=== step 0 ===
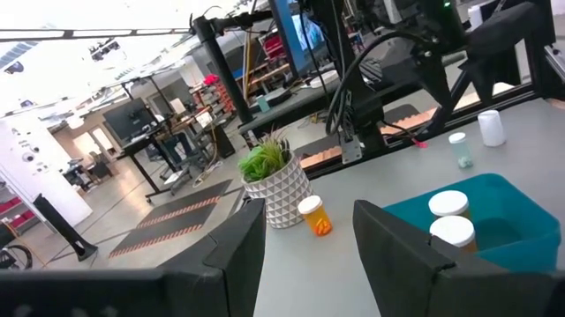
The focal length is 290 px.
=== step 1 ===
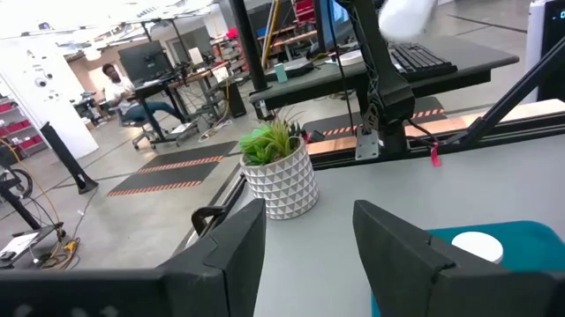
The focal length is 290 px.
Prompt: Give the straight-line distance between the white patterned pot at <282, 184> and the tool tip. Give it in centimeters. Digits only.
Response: 39.8

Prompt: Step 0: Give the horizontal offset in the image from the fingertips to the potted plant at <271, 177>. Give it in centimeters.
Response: left by 3.8

